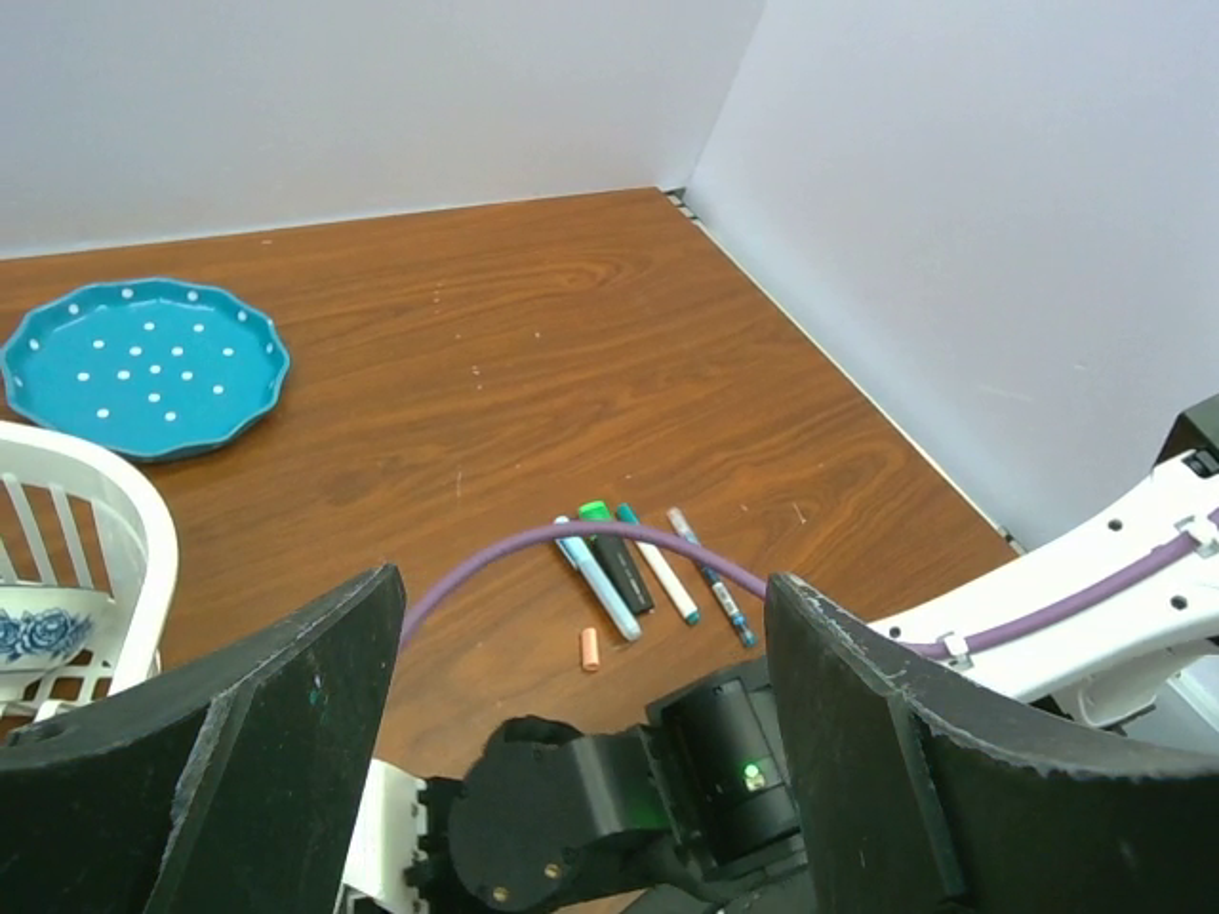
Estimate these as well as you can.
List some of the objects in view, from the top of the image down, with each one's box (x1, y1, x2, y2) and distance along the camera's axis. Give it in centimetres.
- blue polka dot tray: [0, 278, 290, 461]; 59.5 cm
- white plastic basket: [0, 421, 179, 720]; 47.0 cm
- green black marker: [579, 501, 655, 615]; 62.4 cm
- white teal marker: [617, 503, 701, 626]; 62.4 cm
- blue white pen: [667, 507, 756, 647]; 68.4 cm
- blue white pen: [554, 516, 642, 642]; 61.0 cm
- blue floral object: [0, 607, 93, 663]; 39.1 cm

